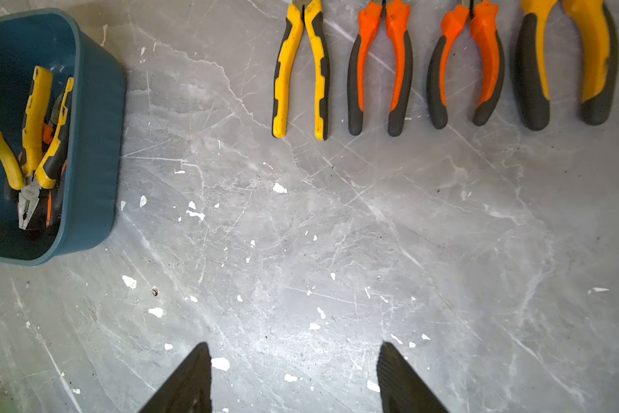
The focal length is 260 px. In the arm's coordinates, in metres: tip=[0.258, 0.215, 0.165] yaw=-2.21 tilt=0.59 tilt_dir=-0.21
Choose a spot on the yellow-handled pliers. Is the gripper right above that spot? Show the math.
Yellow-handled pliers: pixel (305, 8)
Going straight down, the gripper lands at: (336, 277)
Offset right in the image ~ -0.025 m
Offset up in the image ~ 0.237 m
Image right, in the arm's axes = (cos(yaw), sin(yaw)) = (cos(-2.21), sin(-2.21)) = (-0.597, -0.803)
Image up, in the arm's axes = (-sin(yaw), cos(yaw)) = (0.803, -0.597)
Move = offset right * image right + offset up * image up = -0.025 * (-0.597, -0.803) + 0.237 * (0.803, -0.597) = (0.205, -0.121) m
Target = tip + move = (0.258, 0.215) + (0.205, -0.121) = (0.463, 0.094) m
Distance to move = sqrt(0.205**2 + (-0.121)**2) = 0.238 m
Lined up (within 0.02 m)? 0.238 >= 0.02, so no
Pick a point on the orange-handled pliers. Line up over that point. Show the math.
Orange-handled pliers: pixel (474, 8)
Going straight down, the gripper lands at: (336, 277)
Offset right in the image ~ 0.114 m
Offset up in the image ~ 0.209 m
Image right, in the arm's axes = (cos(yaw), sin(yaw)) = (cos(-2.21), sin(-2.21)) = (-0.597, -0.803)
Image up, in the arm's axes = (-sin(yaw), cos(yaw)) = (0.803, -0.597)
Move = offset right * image right + offset up * image up = 0.114 * (-0.597, -0.803) + 0.209 * (0.803, -0.597) = (0.100, -0.216) m
Target = tip + move = (0.258, 0.215) + (0.100, -0.216) = (0.358, -0.001) m
Distance to move = sqrt(0.100**2 + (-0.216)**2) = 0.238 m
Lined up to begin with (within 0.02 m)? 0.238 >= 0.02, so no
